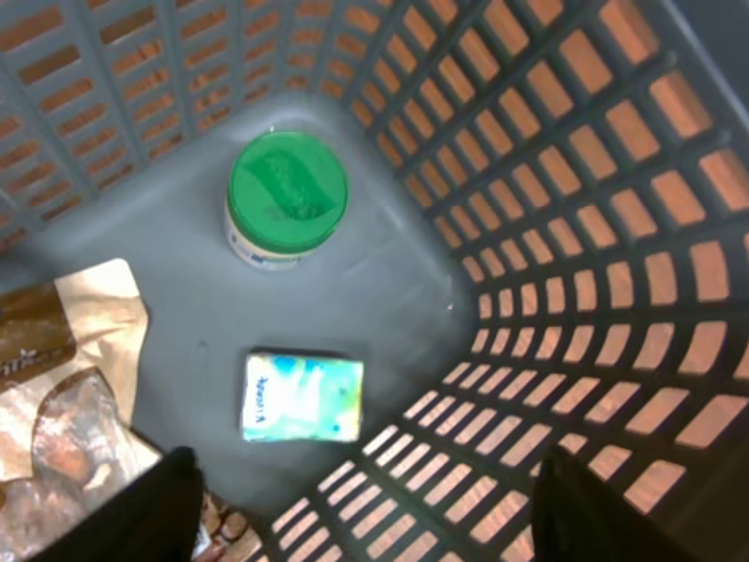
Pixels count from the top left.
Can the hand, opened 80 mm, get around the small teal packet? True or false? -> true
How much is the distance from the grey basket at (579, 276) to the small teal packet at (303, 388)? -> about 175 mm
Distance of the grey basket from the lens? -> about 291 mm
